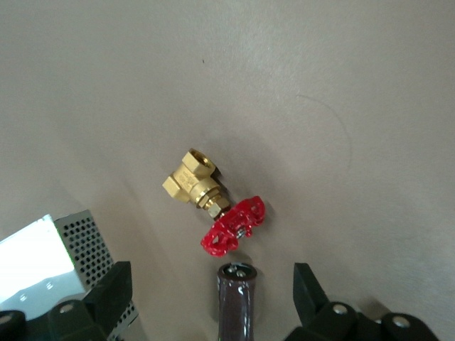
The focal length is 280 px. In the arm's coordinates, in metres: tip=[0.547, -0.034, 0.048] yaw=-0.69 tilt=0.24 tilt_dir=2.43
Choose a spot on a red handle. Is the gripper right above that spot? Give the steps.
Red handle: pixel (226, 231)
Going straight down, the gripper lands at: (223, 261)
Gap right in the picture ≈ 0.007 m
Gap up in the picture ≈ 0.026 m
Picture right, in the arm's axes = (cos(yaw), sin(yaw)) = (cos(-0.69), sin(-0.69)) = (0.771, -0.637)
Picture up, in the arm's axes = (-sin(yaw), cos(yaw)) = (0.637, 0.771)
Move = gap right × picture right + gap up × picture up = 0.007 × (0.771, -0.637) + 0.026 × (0.637, 0.771) = (0.022, 0.016) m
New position = tip + move = (0.547, -0.034) + (0.022, 0.016) = (0.569, -0.018) m
Distance to move = √(0.022² + 0.016²) = 0.027 m
Lined up (within 0.02 m)? 0.027 ≥ 0.02, so no
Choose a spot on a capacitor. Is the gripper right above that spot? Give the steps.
Capacitor: pixel (236, 302)
Going straight down, the gripper lands at: (223, 261)
Gap right in the picture ≈ 0.006 m
Gap up in the picture ≈ -0.035 m
Picture right, in the arm's axes = (cos(yaw), sin(yaw)) = (cos(-0.69), sin(-0.69)) = (0.771, -0.637)
Picture up, in the arm's axes = (-sin(yaw), cos(yaw)) = (0.637, 0.771)
Move = gap right × picture right + gap up × picture up = 0.006 × (0.771, -0.637) + (-0.035) × (0.637, 0.771) = (-0.018, -0.031) m
New position = tip + move = (0.547, -0.034) + (-0.018, -0.031) = (0.529, -0.065) m
Distance to move = √((-0.018)² + (-0.031)²) = 0.036 m
Lined up (within 0.02 m)? 0.036 ≥ 0.02, so no
